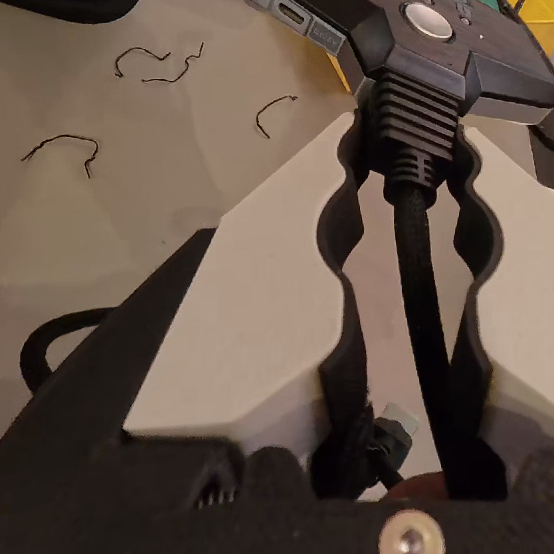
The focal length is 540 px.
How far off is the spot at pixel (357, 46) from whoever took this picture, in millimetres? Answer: 123
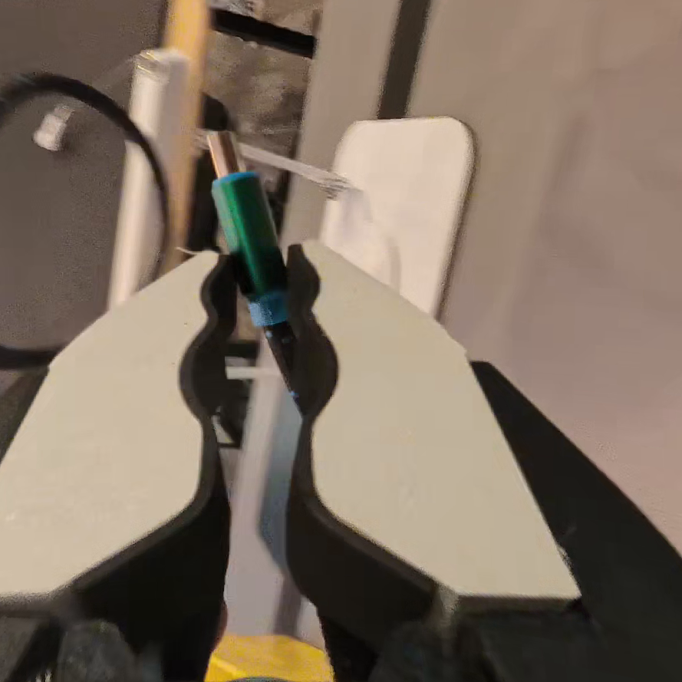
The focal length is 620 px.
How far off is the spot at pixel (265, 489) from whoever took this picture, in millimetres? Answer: 585
